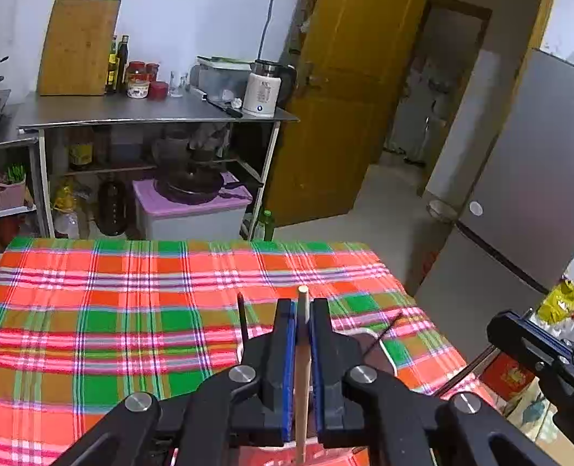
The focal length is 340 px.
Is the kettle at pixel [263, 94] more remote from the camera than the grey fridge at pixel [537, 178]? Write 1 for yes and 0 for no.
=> 1
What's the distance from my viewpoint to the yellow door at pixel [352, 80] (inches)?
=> 66.5 inches
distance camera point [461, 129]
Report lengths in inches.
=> 105.1 inches
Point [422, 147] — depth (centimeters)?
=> 381.4 centimeters
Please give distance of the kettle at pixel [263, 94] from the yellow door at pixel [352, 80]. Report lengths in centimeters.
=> 64.6 centimeters
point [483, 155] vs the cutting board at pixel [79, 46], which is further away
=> point [483, 155]
